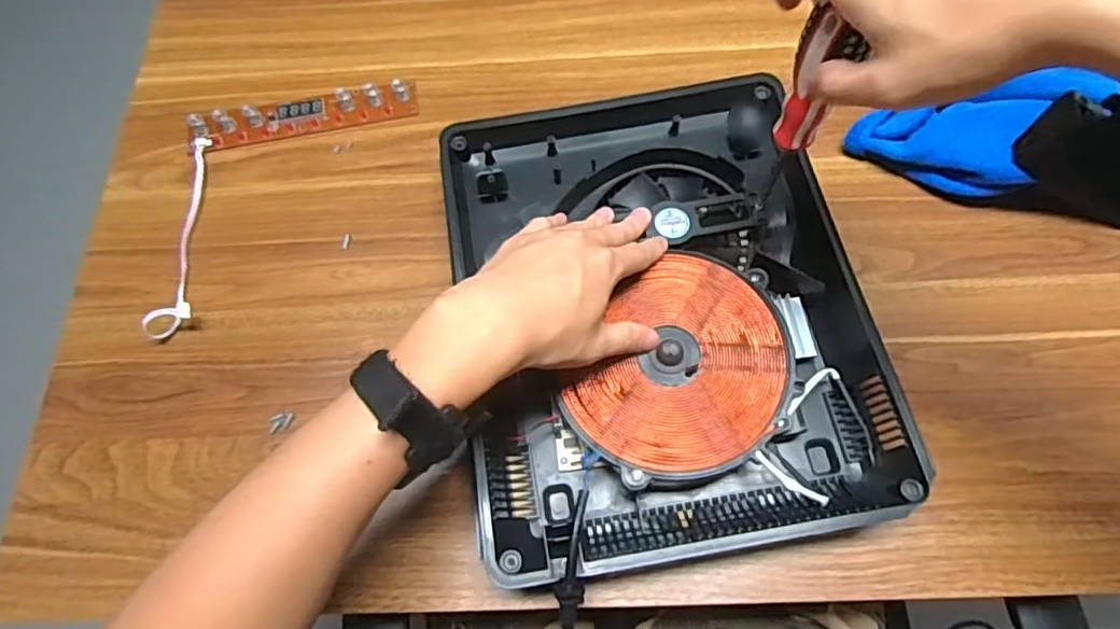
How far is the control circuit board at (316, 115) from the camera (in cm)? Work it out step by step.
Opposite edges: (188, 134), (417, 96)
Actual size ≈ 21.0 cm
Size in the image = √((417 - 188)² + (134 - 96)²) = 232 px
Focal length ≈ 640 px
Depth = focal length × actual size / size in the image = 640 × 21.0 / 232 = 57.9 cm
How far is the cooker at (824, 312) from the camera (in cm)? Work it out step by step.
Opposite edges: (637, 95), (715, 555)
Actual size ≈ 34.1 cm
Size in the image = √((715 - 637)² + (555 - 95)²) = 467 px
Depth = focal length × actual size / size in the image = 640 × 34.1 / 467 = 46.7 cm
